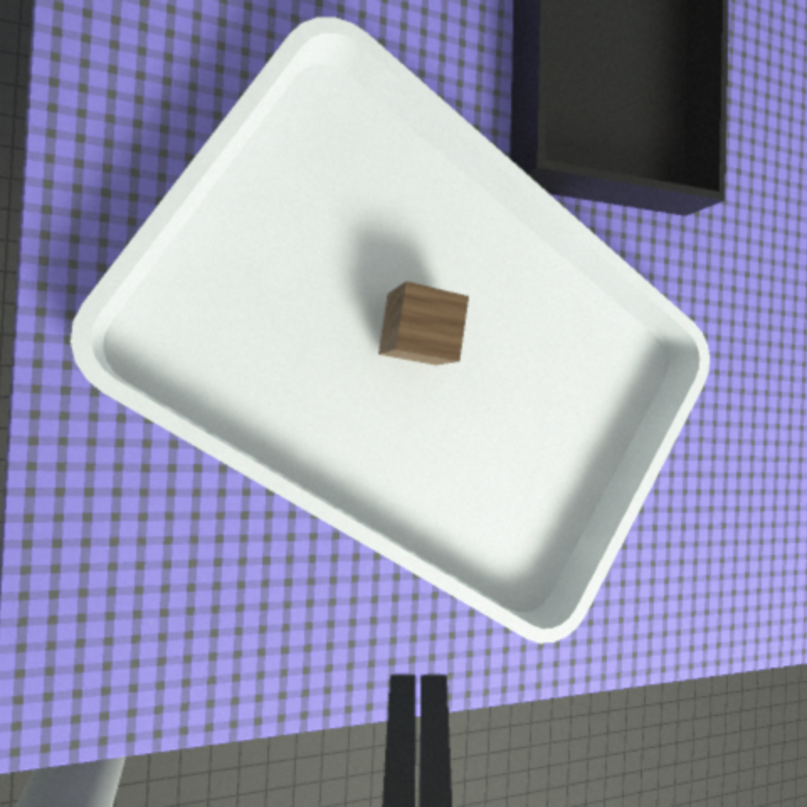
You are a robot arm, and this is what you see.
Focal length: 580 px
lateral move to align with the tray located at (303,315) (centimeters; use signs: + is right) = -6.5
the block separation from fingertips (centimeters) = 21.0
the tray located at (622,100) left-right offset from the fingertips (centimeters; positive means right) = 13.5
the surface at (559,479) from gripper fingertips (centimeters) = 26.7
side offset from the jaws to the surface at (369,564) (centimeters; count right as positive) = -3.1
forward reach from the fingertips to the tray located at (303,315) (centimeters) = 22.6
